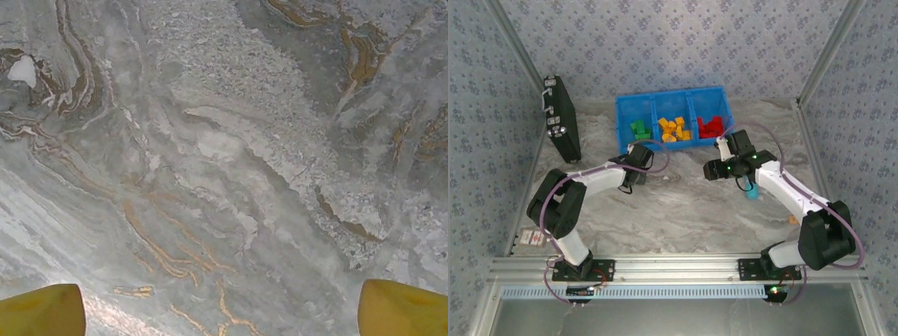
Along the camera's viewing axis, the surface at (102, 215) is 9.1 inches out.
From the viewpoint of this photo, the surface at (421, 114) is 7.7 inches away.
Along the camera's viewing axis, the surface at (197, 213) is 8.7 inches out.
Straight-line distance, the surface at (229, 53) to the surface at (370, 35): 2.9 inches.
